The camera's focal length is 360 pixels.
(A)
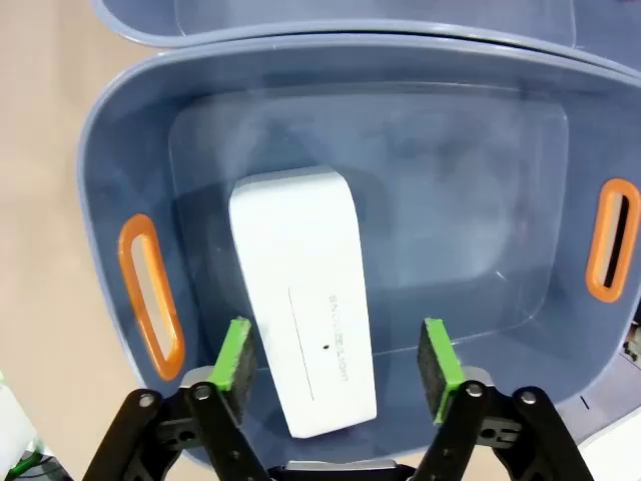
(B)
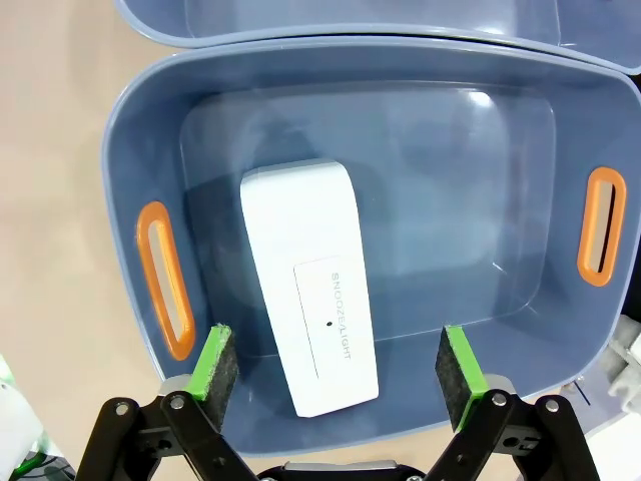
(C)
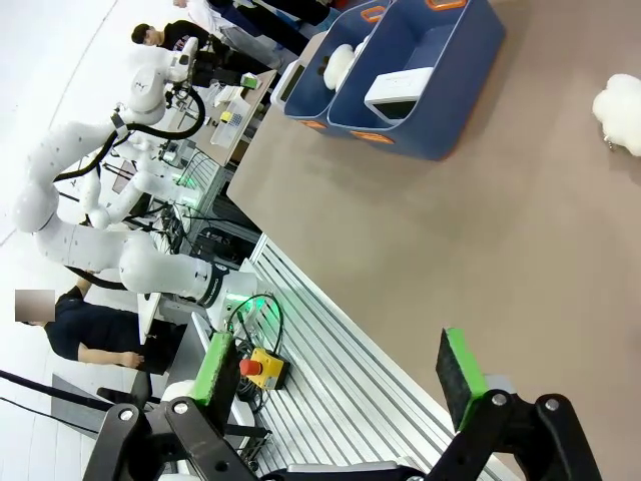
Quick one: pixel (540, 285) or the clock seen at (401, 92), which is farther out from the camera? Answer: The clock seen at (401, 92).
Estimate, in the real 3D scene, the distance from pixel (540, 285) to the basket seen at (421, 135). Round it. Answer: 22 centimeters.
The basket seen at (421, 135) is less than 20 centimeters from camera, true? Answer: No.
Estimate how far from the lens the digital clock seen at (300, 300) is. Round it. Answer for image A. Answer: 14 centimeters.
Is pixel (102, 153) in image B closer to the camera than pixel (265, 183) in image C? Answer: Yes.
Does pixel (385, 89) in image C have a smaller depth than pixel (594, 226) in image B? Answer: No.
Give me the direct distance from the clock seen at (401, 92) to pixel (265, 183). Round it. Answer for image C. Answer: 52 centimeters.
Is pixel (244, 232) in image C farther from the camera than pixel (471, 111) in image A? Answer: Yes.
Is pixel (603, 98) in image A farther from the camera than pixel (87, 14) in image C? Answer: No.
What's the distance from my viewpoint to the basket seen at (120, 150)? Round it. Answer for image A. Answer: 13 centimeters.
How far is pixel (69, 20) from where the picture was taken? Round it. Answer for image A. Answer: 16 centimeters.
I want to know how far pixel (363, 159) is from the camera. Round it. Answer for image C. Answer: 60 centimeters.
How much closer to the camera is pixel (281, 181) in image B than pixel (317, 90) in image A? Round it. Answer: 4 centimeters.
